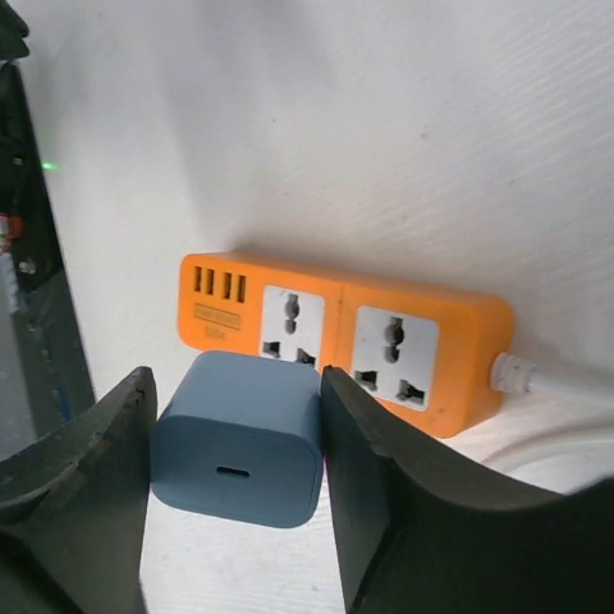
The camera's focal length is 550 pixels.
Which appears later when sweeping across the photo from left to right, the light blue charger plug or the orange power strip?
Answer: the orange power strip
Suppose a coordinate system puts the light blue charger plug at a lower x than the orange power strip. Toward which image side, right or left, does x increase?
Answer: right
If they were exactly equal in size, which would fill less of the frame: the orange power strip or the light blue charger plug?
Answer: the orange power strip
A curtain is raised over the photo from its bottom edge. Which of the orange power strip or the light blue charger plug gets covered first?
Answer: the light blue charger plug
Cropping away the upper part of the picture bit by bit, which of the light blue charger plug or the orange power strip is the last to remain?
Answer: the light blue charger plug
